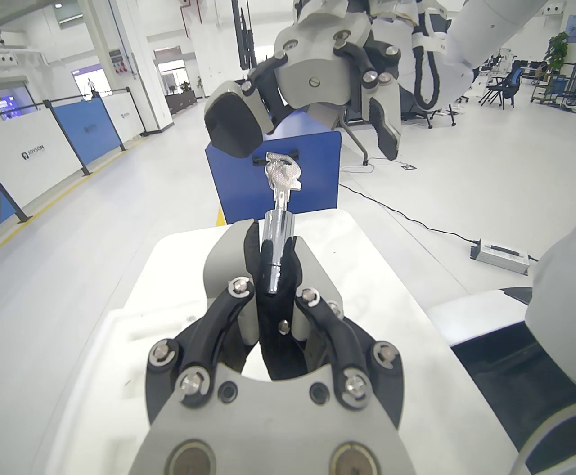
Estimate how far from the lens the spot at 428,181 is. 204.4 centimeters.
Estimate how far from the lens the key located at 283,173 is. 14.6 centimeters.
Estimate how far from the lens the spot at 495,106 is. 400.5 centimeters.
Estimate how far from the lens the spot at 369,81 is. 12.7 centimeters.
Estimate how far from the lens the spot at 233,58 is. 570.4 centimeters.
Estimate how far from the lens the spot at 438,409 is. 26.4 centimeters.
